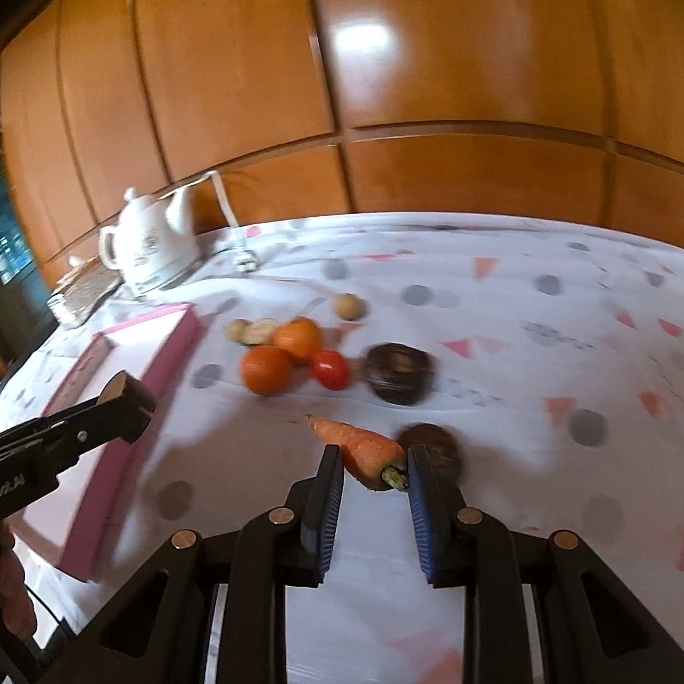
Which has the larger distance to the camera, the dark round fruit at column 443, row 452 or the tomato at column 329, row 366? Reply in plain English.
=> The tomato is deeper.
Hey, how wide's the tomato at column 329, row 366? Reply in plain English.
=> About 25 mm.
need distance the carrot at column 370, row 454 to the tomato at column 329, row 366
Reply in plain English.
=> I get 119 mm.
